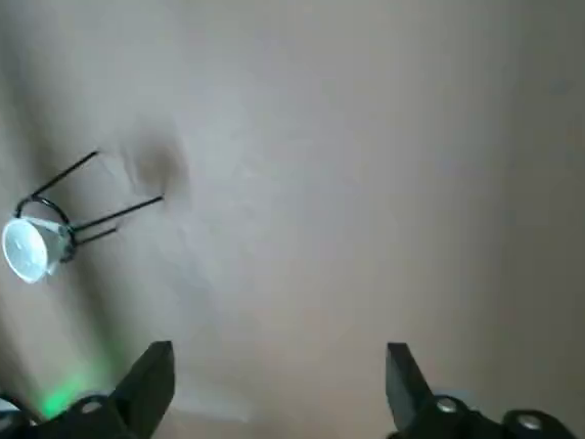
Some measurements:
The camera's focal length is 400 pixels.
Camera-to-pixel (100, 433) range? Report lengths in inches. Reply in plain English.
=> Roughly 3.5 inches from the viewpoint.
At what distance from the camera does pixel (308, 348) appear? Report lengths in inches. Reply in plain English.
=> It's 22.1 inches away.
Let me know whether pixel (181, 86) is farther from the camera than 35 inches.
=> No.
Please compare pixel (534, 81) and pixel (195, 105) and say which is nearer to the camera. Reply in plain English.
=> Pixel (534, 81) is closest.
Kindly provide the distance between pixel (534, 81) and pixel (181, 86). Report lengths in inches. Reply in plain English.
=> Estimated: 14.5 inches.
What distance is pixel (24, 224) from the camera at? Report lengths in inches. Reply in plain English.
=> I'd estimate 16.7 inches.
